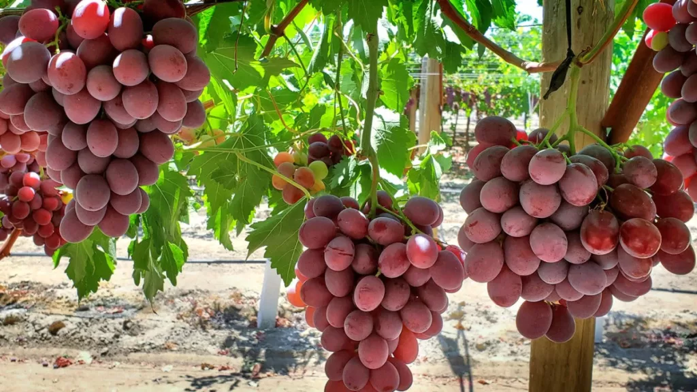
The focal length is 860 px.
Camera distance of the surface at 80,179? around 0.539 m
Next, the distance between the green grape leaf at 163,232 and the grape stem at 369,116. around 0.290 m
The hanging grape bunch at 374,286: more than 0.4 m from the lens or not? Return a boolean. true
